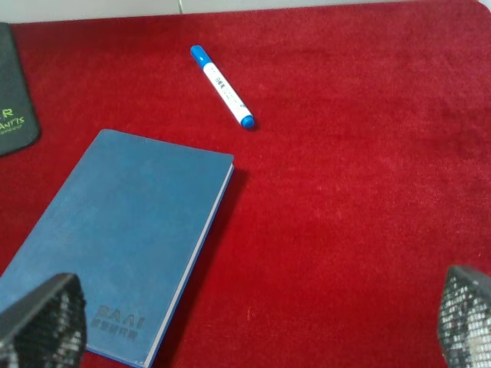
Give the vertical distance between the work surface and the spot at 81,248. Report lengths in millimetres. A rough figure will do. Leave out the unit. 17
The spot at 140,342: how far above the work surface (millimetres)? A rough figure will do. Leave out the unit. 19
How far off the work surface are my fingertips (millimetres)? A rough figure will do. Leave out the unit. 266
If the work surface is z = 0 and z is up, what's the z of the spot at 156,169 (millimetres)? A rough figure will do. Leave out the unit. 18
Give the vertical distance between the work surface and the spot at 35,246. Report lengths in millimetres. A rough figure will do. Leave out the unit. 16
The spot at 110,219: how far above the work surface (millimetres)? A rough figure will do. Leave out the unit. 17
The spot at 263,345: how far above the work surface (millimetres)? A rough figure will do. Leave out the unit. 0
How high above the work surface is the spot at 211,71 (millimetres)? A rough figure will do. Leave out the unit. 17
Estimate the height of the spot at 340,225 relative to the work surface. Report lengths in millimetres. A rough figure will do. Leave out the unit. 0
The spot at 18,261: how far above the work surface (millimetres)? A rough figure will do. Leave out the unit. 15
